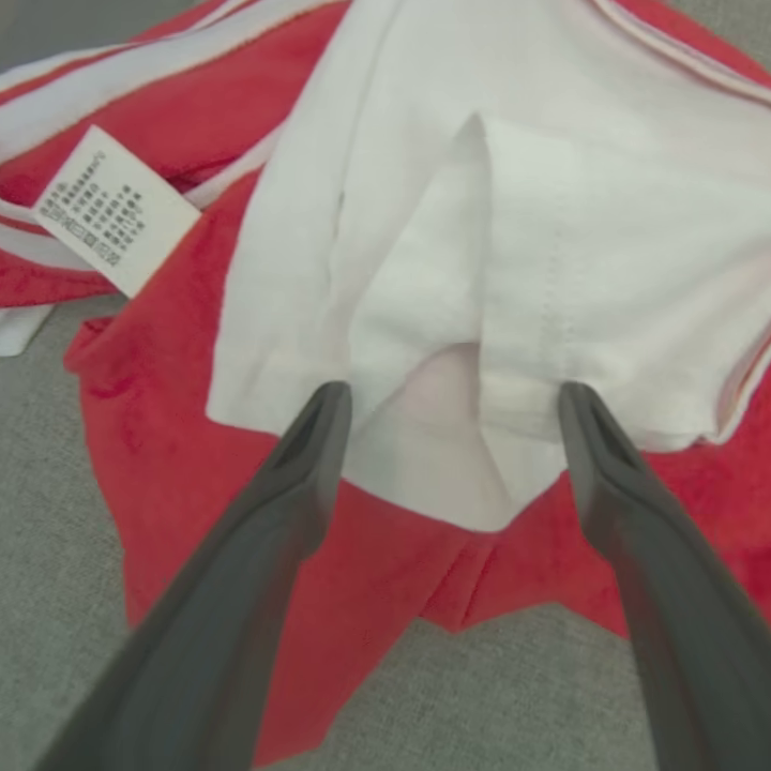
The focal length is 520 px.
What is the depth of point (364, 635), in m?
0.115
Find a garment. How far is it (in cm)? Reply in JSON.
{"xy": [190, 92], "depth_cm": 12.3}
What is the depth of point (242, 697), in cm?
6.4
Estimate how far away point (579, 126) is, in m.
0.111
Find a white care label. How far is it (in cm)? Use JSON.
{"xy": [119, 215], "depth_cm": 11.7}
